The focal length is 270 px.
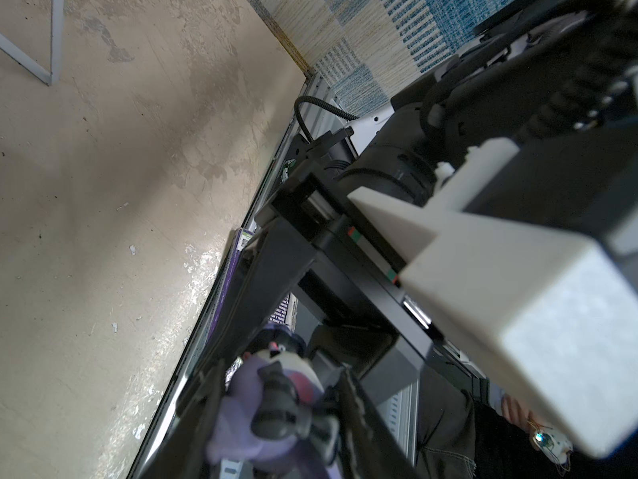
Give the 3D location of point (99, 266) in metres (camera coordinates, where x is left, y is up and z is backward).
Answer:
(0.239, -0.028, -0.265)

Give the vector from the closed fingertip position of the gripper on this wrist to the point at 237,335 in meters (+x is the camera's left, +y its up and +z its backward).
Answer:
(0.018, 0.015, -0.004)

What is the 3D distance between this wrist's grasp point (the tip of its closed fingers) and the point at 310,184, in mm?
76

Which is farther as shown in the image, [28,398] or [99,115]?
[99,115]

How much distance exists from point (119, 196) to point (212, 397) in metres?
0.31

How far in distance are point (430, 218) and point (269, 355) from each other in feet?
0.22

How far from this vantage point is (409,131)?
0.16 metres

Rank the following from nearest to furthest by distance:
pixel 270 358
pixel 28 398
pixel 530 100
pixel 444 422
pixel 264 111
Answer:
pixel 270 358
pixel 530 100
pixel 28 398
pixel 264 111
pixel 444 422

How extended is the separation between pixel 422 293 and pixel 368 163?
0.357 ft

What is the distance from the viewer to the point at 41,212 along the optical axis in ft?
0.77

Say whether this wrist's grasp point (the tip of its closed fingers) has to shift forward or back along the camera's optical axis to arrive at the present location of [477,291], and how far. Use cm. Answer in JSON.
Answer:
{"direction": "back", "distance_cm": 4.7}

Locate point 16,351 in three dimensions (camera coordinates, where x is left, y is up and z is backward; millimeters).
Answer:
(270, -94, -210)

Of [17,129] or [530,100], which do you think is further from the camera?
[17,129]

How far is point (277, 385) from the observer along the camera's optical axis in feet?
0.27

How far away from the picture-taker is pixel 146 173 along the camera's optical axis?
315mm

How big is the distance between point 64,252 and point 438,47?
2.302 feet

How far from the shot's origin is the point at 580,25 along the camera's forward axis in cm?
10.5

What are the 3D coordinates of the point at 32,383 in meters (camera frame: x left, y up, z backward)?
(0.259, -0.122, -0.215)

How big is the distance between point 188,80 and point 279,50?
0.858ft

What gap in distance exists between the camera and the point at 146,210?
0.31 m

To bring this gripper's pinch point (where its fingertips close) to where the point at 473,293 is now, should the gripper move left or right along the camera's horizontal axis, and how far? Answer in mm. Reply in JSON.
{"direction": "right", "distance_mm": 38}

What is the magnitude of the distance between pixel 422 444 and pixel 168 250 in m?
0.89

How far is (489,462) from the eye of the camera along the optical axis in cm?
80.1

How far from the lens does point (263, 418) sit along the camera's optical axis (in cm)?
7.6

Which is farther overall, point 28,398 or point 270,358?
point 28,398

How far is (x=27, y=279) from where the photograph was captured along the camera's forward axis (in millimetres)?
221

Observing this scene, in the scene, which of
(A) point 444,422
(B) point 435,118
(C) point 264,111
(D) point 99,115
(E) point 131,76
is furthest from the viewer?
(A) point 444,422
